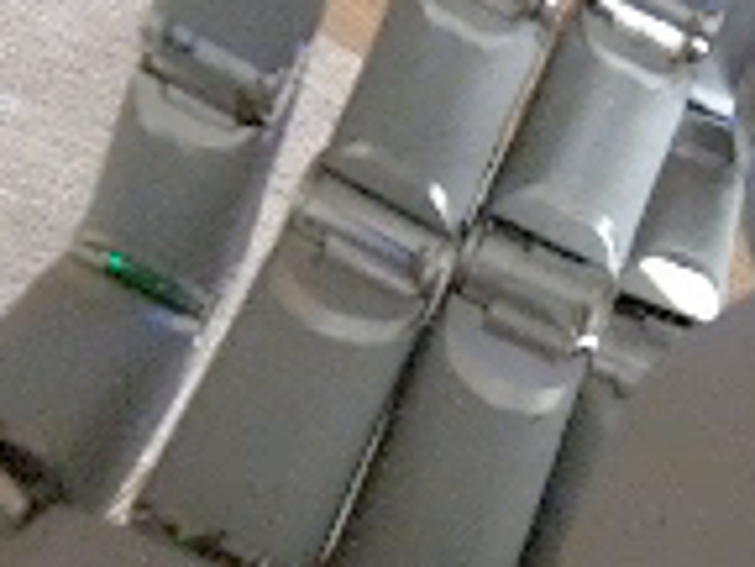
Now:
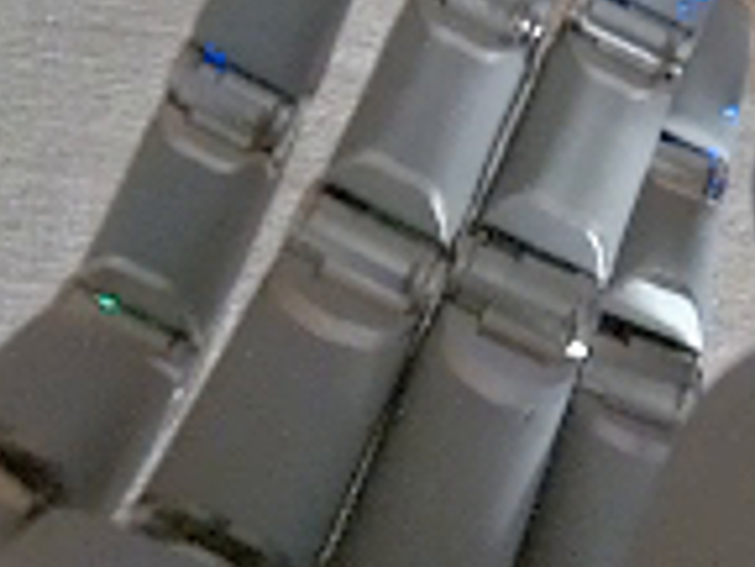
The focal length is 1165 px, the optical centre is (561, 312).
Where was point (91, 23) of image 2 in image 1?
out of view
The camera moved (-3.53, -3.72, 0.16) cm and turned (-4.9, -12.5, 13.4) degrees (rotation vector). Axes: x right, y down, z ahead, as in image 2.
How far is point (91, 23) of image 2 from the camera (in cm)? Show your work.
Match in image 1: out of view, so can't triangulate
Depth by eye ~ 49.2 cm
